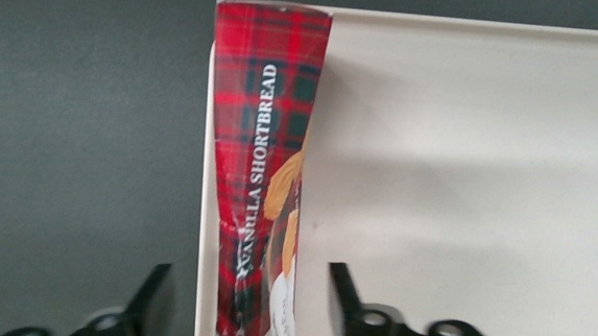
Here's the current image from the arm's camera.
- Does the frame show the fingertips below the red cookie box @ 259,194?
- yes
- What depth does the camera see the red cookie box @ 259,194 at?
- 13.7 cm
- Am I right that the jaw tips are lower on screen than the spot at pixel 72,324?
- no
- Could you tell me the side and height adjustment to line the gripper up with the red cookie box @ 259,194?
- right by 0.6 cm; up by 4.0 cm
